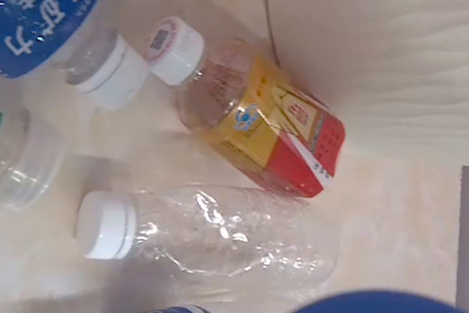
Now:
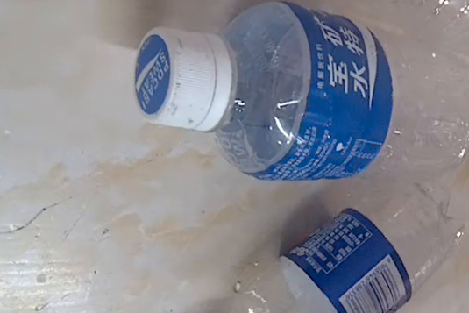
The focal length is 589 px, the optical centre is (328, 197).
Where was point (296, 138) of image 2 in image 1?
out of view
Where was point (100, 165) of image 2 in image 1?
out of view
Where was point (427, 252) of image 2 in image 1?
out of view
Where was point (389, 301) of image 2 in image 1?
out of view
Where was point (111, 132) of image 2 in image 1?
out of view
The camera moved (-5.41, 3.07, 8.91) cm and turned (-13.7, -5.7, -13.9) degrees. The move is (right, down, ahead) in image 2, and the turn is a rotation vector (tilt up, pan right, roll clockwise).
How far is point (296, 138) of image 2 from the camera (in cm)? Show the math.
Match in image 1: out of view, so can't triangulate
Depth by eye ≈ 20.8 cm
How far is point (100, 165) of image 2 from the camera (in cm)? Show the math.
Match in image 1: out of view, so can't triangulate
Depth by eye ≈ 22.6 cm
